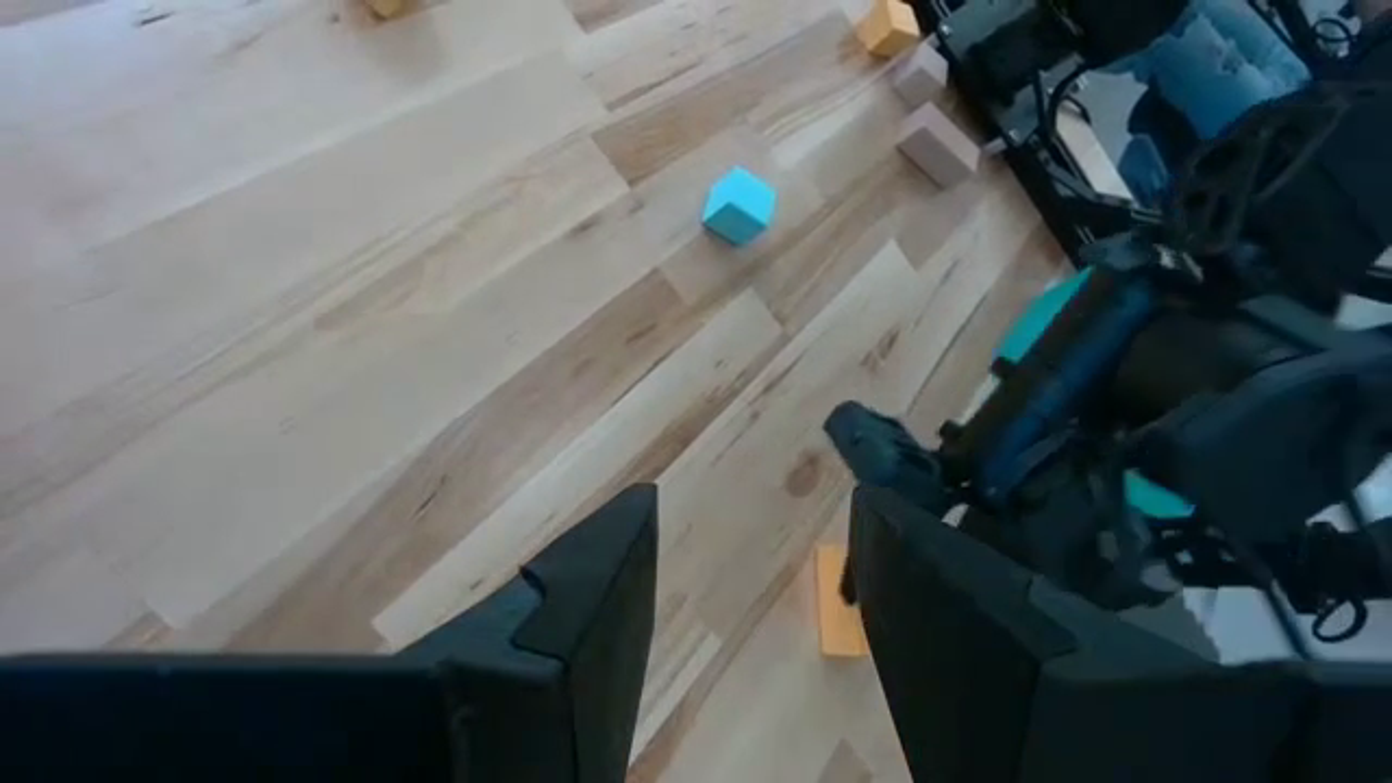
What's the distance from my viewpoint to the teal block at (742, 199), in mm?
417 millimeters

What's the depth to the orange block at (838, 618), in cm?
40.9 centimeters

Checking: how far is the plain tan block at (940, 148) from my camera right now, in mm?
551 millimeters

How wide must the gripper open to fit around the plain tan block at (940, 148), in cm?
4.1 centimeters

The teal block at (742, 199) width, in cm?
4.2 centimeters

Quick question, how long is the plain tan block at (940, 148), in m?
0.068 meters

